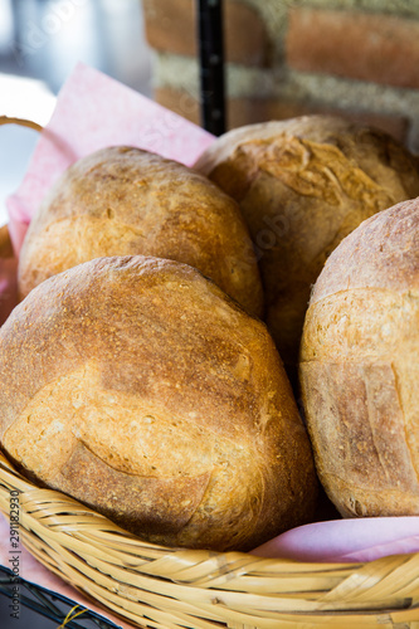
Distance of the pink cloth in basket near (96, 130) from the lens?
A. 0.964 m
B. 5.884 m
C. 3.219 m
D. 1.761 m
A
Work out how far the surface at (217, 235) is from the camera's viewpoint.
A. 0.786 m
B. 0.495 m
A
please estimate depth for the surface at (103, 297)
A. 1.465 m
B. 0.709 m
C. 1.019 m
B
Give me the range from the camera to the surface at (376, 472).
A. 1.616 m
B. 1.055 m
C. 0.689 m
C
Depth to the surface at (415, 355), please.
A. 0.318 m
B. 0.661 m
B
